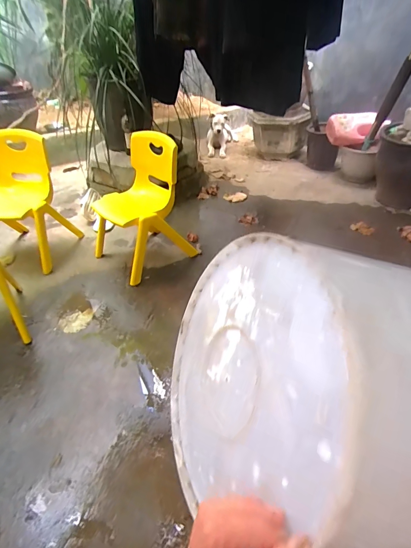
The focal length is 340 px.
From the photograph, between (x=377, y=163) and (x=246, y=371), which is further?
(x=377, y=163)

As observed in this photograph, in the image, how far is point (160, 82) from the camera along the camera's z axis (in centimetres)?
159.6

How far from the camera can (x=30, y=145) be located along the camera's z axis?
150.4 centimetres

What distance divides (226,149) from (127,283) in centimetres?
153.2

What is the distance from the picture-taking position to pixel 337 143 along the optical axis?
191.4 cm

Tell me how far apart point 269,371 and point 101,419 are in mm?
805

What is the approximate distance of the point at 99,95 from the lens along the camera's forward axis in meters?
1.576

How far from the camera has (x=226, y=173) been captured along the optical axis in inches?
86.91

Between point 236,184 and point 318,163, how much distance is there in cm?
57.0

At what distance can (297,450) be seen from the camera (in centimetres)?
21.8

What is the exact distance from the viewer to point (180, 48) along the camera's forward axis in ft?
4.818

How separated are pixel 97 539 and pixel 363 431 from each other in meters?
0.748

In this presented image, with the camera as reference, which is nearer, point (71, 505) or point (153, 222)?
point (71, 505)

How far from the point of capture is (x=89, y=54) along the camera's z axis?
1.562 metres

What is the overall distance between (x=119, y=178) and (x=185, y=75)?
2.169 ft

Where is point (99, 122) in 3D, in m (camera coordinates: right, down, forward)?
(-0.520, -0.746, 1.671)

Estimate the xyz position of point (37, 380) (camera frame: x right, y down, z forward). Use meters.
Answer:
(-0.505, 0.320, 1.024)

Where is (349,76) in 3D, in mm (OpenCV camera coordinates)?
(856, -1176, 2022)

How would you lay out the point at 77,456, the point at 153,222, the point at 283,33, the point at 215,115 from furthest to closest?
the point at 215,115 > the point at 153,222 > the point at 283,33 > the point at 77,456

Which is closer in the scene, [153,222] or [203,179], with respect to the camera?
[153,222]

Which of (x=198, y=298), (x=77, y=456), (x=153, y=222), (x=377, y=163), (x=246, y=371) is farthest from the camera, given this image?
(x=377, y=163)

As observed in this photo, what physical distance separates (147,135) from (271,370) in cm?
122.8

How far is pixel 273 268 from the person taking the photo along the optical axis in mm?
274
